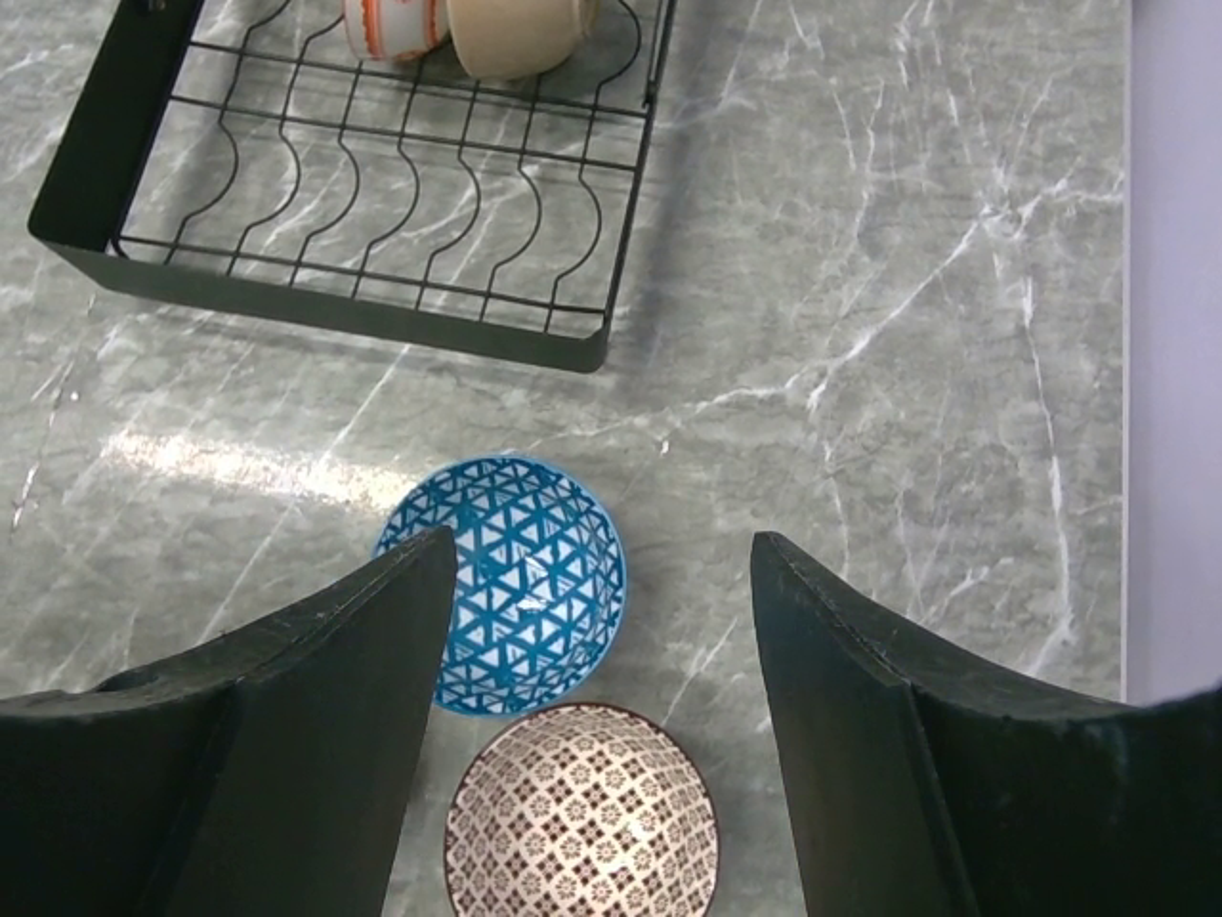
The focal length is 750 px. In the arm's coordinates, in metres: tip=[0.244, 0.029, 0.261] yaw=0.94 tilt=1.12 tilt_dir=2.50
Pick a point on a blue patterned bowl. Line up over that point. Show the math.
Blue patterned bowl: pixel (541, 591)
Where the gripper would land: (613, 600)
Error right in the image ≈ -0.038 m
Error up in the image ≈ 0.007 m
Image right, in the arm's axes = (cos(yaw), sin(yaw)) = (cos(0.94), sin(0.94)) = (0.590, 0.808)
Image up, in the arm's axes = (-sin(yaw), cos(yaw)) = (-0.808, 0.590)
Move = error right × image right + error up × image up = -0.038 × (0.590, 0.808) + 0.007 × (-0.808, 0.590) = (-0.028, -0.027) m
New position = tip + move = (0.244, 0.029) + (-0.028, -0.027) = (0.216, 0.002) m
Distance to move = √((-0.028)² + (-0.027)²) = 0.039 m
Already lined up (within 0.02 m)? 0.039 ≥ 0.02, so no
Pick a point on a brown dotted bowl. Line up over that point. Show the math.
Brown dotted bowl: pixel (583, 816)
Where the gripper would land: (613, 600)
Error right in the image ≈ -0.014 m
Error up in the image ≈ -0.097 m
Image right, in the arm's axes = (cos(yaw), sin(yaw)) = (cos(0.94), sin(0.94)) = (0.590, 0.808)
Image up, in the arm's axes = (-sin(yaw), cos(yaw)) = (-0.808, 0.590)
Move = error right × image right + error up × image up = -0.014 × (0.590, 0.808) + (-0.097) × (-0.808, 0.590) = (0.070, -0.069) m
New position = tip + move = (0.244, 0.029) + (0.070, -0.069) = (0.314, -0.040) m
Distance to move = √(0.070² + (-0.069)²) = 0.098 m
Already lined up (within 0.02 m)? 0.098 ≥ 0.02, so no
